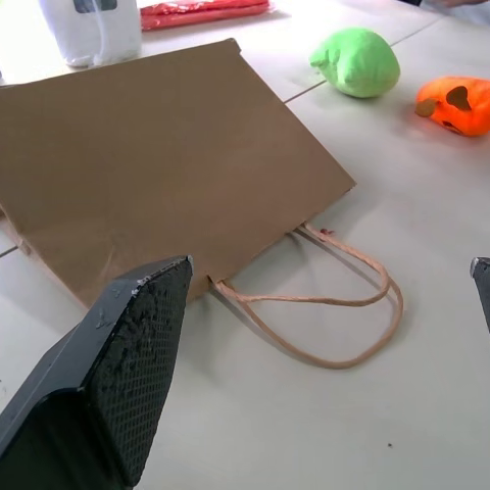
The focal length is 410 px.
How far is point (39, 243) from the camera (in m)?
0.20
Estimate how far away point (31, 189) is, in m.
0.20
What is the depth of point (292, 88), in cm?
42.0
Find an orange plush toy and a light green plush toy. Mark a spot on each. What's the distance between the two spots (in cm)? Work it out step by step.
Orange plush toy: at (470, 106), depth ≈ 36.6 cm
Light green plush toy: at (356, 60), depth ≈ 38.5 cm
Offset in the image plane ≈ 11.3 cm
Depth offset = 38.5 - 36.6 = 1.9 cm
Total distance = sqrt(offset in the image plane^2 + depth offset^2) = sqrt(11.3^2 + 1.9^2) = 11.5 cm
